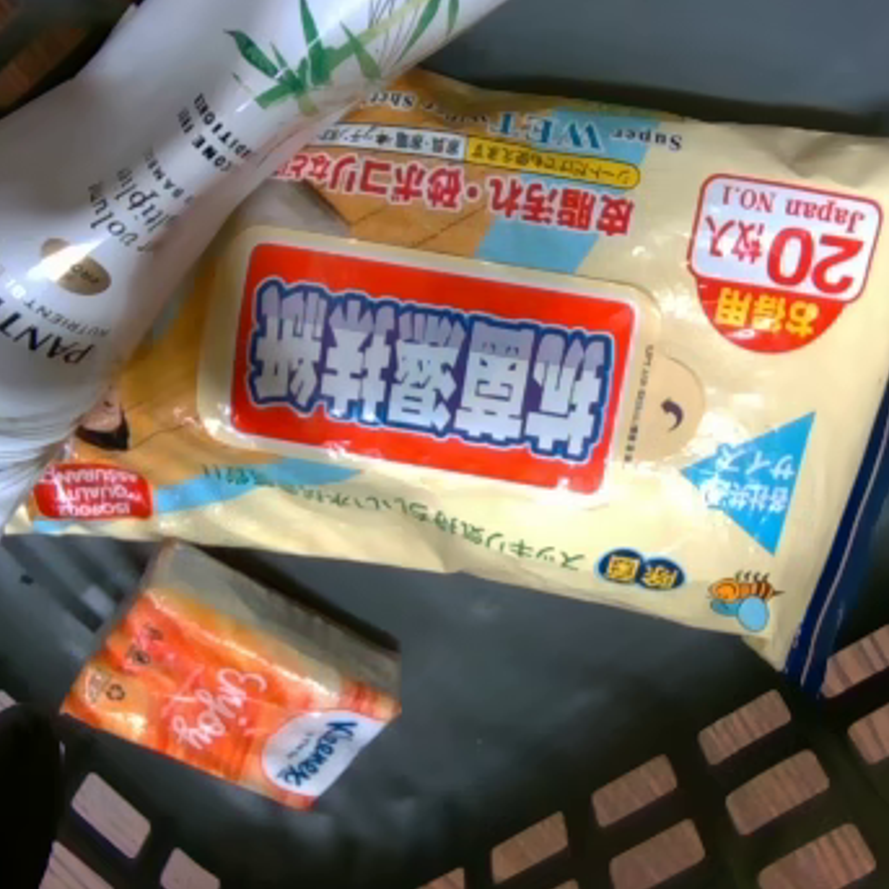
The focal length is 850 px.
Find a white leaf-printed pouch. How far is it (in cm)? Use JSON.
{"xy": [47, 224], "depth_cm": 13.8}
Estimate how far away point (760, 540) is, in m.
0.188
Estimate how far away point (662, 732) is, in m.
0.246
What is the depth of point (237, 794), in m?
0.261
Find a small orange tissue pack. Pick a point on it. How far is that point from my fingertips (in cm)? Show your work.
Where the fingertips would meet: pixel (479, 754), depth: about 9.5 cm
Small orange tissue pack: pixel (231, 693), depth: about 21.4 cm
Ahead = object depth - fingertip depth = 21.4 - 9.5 = 11.9 cm
Right of the fingertips: about -6.4 cm
Down from the fingertips: about 2.6 cm
Total distance = sqrt(ahead^2 + right^2 + down^2) = sqrt(11.9^2 + (-6.4)^2 + 2.6^2) = 13.8 cm
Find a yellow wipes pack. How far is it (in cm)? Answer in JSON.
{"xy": [563, 377], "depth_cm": 17.6}
